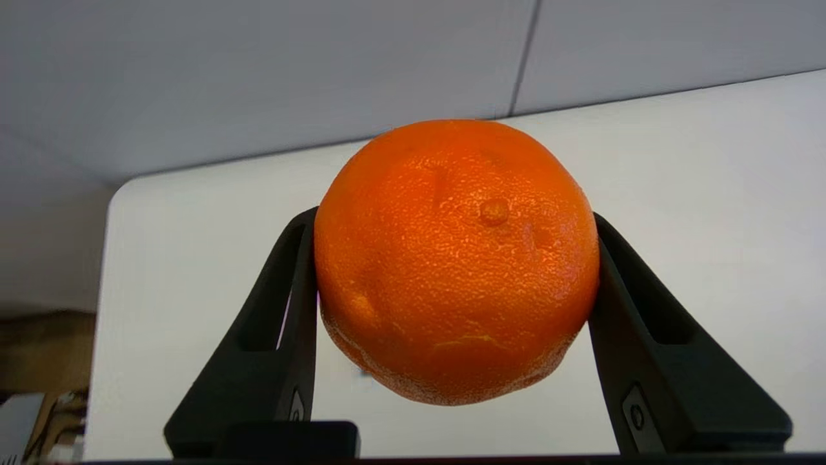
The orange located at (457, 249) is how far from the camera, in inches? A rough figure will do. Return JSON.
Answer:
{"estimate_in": 3}
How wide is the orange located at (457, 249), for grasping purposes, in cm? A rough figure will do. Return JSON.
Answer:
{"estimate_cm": 6}
